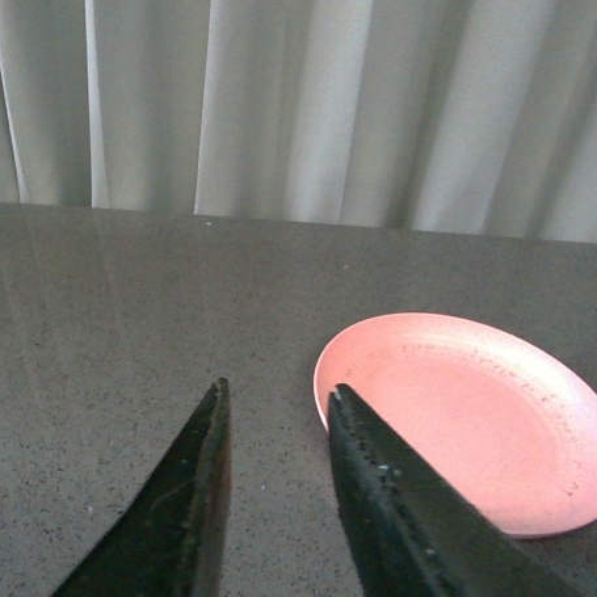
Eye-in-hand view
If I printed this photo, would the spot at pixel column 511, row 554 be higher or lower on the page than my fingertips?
Lower.

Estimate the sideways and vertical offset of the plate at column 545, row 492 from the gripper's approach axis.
Right: 21.2 cm, down: 23.4 cm.

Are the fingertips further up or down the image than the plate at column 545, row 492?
Up.

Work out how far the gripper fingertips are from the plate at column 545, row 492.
35.6 cm.

